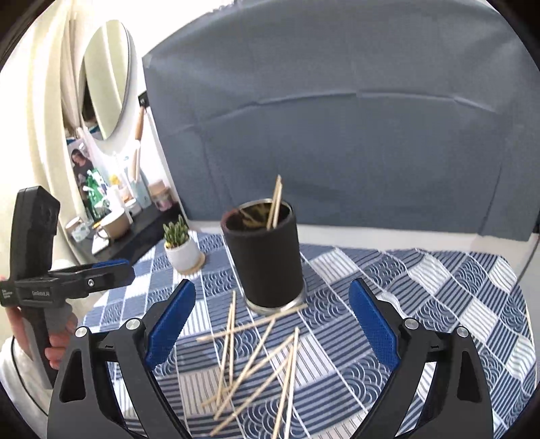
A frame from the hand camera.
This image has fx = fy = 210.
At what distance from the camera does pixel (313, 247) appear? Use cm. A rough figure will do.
About 46 cm
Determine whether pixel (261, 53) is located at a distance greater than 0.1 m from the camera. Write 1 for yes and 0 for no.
1
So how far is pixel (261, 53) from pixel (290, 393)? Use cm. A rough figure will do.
About 60 cm
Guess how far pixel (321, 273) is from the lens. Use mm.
About 392 mm
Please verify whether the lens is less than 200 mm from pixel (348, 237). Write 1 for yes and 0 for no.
0
